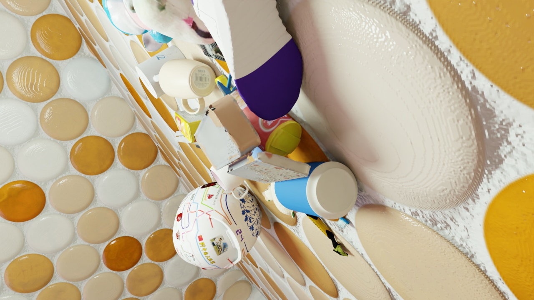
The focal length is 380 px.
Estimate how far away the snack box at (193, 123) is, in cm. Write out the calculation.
Edge pixels: (207, 107), (189, 142)
Real span ≈ 8.5 cm
Span in the image = √((207 − 189)² + (142 − 107)²) = 39 px
Depth = focal length × real span ÷ span in the image = 380 × 8.5 ÷ 39 = 82.8 cm
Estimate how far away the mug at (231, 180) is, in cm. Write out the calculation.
Edge pixels: (211, 166), (245, 196)
Real span ≈ 11.9 cm
Span in the image = √((245 − 211)² + (196 − 166)²) = 45 px
Depth = focal length × real span ÷ span in the image = 380 × 11.9 ÷ 45 = 100.5 cm
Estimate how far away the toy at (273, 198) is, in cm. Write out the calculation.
Edge pixels: (269, 184), (293, 217)
Real span ≈ 8.5 cm
Span in the image = √((293 − 269)² + (217 − 184)²) = 41 px
Depth = focal length × real span ÷ span in the image = 380 × 8.5 ÷ 41 = 78.8 cm
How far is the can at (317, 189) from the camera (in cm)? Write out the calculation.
Edge pixels: (274, 190), (357, 190)
Real span ≈ 12.7 cm
Span in the image = 357 − 274 = 83 px
Depth = focal length × real span ÷ span in the image = 380 × 12.7 ÷ 83 = 58.1 cm
